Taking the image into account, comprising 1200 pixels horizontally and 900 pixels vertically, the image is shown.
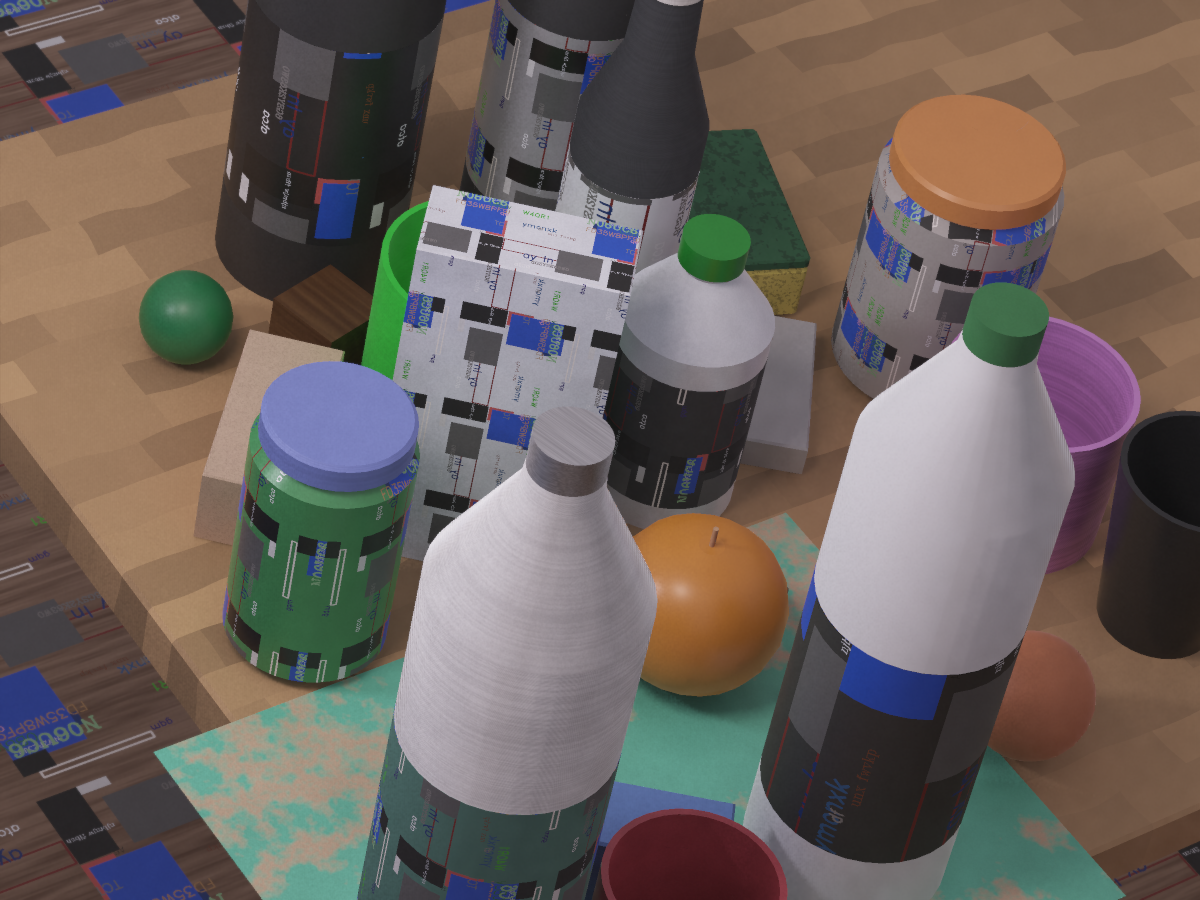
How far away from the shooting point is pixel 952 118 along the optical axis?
2037mm

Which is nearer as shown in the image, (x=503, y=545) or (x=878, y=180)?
(x=503, y=545)

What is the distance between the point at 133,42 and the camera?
3537 mm

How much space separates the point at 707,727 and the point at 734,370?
156 millimetres

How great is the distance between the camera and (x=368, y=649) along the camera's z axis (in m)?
1.901

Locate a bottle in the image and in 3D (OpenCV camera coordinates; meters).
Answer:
(687, 376), at (0.038, -0.032, 1.940)

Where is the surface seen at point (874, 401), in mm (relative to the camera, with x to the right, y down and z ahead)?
(107, -19, 1735)

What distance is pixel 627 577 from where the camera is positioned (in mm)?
1620

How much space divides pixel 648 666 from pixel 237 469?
0.199 meters

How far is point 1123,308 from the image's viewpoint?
7.117 feet

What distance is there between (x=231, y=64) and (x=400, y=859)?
1.902 metres

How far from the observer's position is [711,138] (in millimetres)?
2152

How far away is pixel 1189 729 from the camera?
1.972m

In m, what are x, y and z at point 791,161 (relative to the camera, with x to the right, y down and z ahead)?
(0.095, -0.143, 2.208)

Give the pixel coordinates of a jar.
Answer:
[945, 231]

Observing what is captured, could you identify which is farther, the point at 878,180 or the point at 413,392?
the point at 878,180

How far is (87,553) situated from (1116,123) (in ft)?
2.028

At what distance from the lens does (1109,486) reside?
2.013 m

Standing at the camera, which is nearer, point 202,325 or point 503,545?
point 503,545
